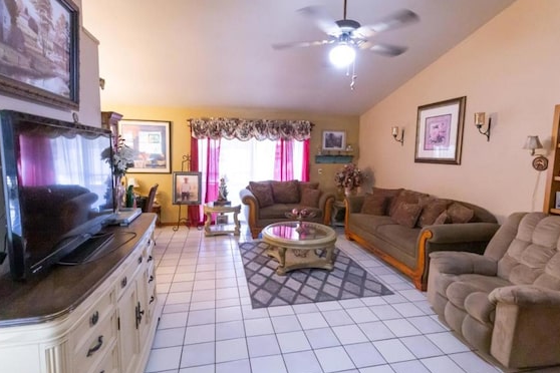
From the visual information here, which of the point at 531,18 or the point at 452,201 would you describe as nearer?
the point at 531,18

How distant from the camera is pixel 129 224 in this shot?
2167mm

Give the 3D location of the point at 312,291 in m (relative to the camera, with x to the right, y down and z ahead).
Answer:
(0.35, 1.11, 3.12)

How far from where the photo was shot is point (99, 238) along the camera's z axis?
1.80 meters

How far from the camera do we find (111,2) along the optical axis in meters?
2.74

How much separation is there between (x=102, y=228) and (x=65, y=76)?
996 millimetres

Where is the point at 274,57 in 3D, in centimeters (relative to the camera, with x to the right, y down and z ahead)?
(-7, -173, 389)

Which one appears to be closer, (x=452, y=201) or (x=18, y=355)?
(x=18, y=355)

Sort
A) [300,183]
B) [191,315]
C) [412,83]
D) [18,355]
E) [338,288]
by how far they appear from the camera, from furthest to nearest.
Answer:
[300,183] > [412,83] > [338,288] > [191,315] > [18,355]

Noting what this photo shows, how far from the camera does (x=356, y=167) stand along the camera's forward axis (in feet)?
19.1

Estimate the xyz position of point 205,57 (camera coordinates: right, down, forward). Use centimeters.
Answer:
(-99, -170, 382)

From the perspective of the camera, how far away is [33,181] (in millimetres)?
1179

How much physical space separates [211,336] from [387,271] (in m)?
2.34

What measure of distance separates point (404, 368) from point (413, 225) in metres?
2.11

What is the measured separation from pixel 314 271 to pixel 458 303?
166cm

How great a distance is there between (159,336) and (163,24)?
3060mm

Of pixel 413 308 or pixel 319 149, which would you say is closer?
pixel 413 308

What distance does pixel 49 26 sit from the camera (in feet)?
5.25

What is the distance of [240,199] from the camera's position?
17.4ft

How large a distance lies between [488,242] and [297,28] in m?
3.11

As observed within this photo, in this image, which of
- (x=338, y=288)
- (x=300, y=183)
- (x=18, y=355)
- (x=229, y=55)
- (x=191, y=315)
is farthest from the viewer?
(x=300, y=183)

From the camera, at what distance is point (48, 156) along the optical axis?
1299mm

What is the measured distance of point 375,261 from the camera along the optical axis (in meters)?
4.01
